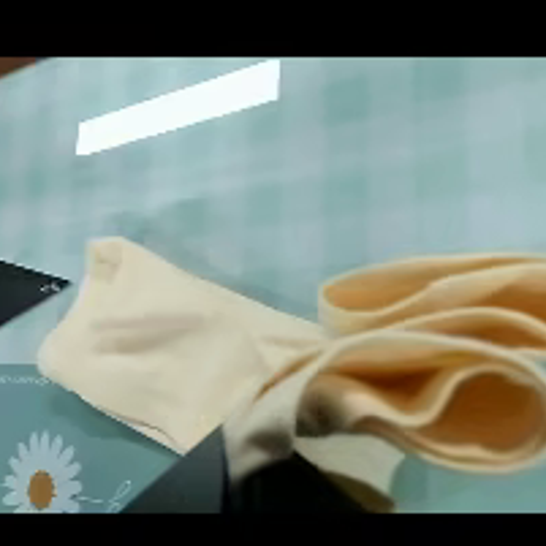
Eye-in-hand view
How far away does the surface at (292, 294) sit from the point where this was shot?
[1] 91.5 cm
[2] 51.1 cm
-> [2] 51.1 cm
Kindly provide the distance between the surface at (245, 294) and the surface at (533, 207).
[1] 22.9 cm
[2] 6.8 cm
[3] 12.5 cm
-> [1] 22.9 cm
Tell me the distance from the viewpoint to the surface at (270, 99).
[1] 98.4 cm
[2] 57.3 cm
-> [2] 57.3 cm
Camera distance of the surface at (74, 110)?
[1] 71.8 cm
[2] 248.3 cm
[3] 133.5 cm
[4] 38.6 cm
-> [1] 71.8 cm
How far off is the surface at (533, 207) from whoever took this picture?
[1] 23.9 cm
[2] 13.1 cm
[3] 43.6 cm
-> [3] 43.6 cm
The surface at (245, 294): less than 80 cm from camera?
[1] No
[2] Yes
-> [2] Yes
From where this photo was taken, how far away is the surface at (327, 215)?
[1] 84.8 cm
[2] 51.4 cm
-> [2] 51.4 cm
